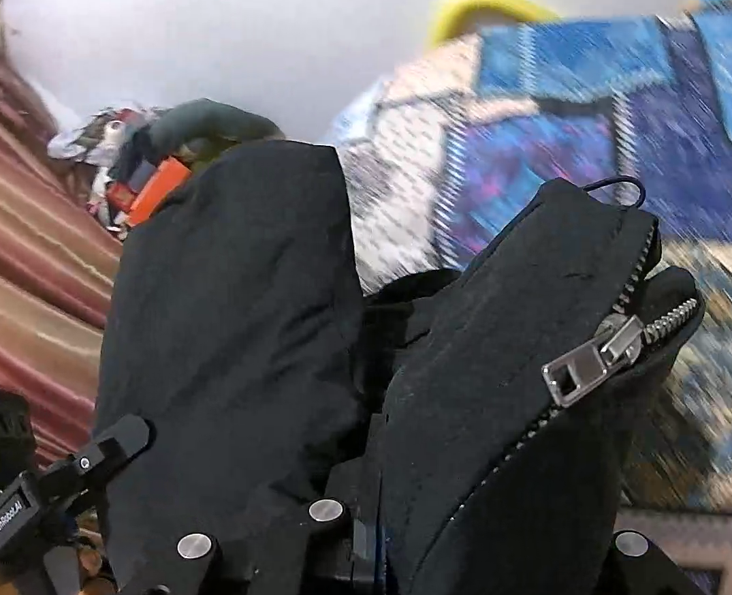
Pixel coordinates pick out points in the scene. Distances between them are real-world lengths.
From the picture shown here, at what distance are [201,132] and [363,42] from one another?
626mm

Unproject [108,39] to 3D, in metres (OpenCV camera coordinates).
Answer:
(-1.036, -1.028, 1.191)

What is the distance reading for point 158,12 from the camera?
3.612 feet

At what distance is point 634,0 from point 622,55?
83.6 cm

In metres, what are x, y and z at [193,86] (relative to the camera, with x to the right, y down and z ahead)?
(-0.677, -0.816, 1.382)

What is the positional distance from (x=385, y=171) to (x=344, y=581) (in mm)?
461

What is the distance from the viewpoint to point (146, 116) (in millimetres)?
1349

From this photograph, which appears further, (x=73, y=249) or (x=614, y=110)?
(x=73, y=249)

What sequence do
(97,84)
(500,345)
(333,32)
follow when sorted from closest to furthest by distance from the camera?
(500,345), (333,32), (97,84)

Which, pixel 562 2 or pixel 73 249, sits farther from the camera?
pixel 73 249

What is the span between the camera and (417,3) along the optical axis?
1.00m

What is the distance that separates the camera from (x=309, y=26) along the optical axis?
1.13 m

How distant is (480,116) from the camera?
1.432 ft

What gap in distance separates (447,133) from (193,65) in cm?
131.1

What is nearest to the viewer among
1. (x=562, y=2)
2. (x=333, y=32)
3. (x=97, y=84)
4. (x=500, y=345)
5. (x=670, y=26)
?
(x=500, y=345)

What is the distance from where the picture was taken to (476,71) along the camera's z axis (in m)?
0.47

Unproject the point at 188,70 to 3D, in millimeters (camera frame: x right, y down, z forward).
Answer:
(-683, -858, 1317)

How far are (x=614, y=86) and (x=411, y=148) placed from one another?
24.8 centimetres

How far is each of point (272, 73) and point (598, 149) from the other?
127.6cm

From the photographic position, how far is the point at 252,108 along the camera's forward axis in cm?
144.9

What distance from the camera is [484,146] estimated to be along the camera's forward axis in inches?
16.69

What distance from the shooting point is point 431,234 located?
1.378 ft
